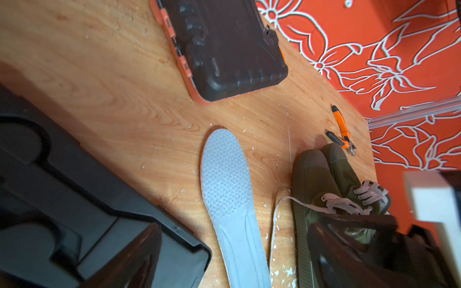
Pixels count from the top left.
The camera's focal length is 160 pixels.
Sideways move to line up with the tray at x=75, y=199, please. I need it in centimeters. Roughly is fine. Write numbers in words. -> left thirteen centimetres
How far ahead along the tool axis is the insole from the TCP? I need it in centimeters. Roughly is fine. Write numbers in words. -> ten centimetres
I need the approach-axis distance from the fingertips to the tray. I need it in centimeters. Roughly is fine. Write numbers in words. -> three centimetres
